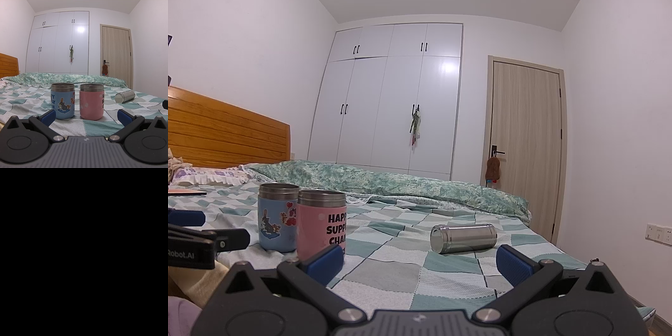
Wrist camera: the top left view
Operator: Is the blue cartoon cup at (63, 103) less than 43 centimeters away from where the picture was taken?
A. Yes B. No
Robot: A
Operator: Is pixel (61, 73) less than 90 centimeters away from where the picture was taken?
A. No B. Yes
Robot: A
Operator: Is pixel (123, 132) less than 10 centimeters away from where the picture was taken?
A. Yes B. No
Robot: A
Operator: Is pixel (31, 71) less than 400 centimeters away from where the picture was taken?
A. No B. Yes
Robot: B
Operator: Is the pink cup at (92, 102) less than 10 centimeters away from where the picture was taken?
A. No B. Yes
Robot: A
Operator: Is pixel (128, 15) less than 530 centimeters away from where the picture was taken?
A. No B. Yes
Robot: B
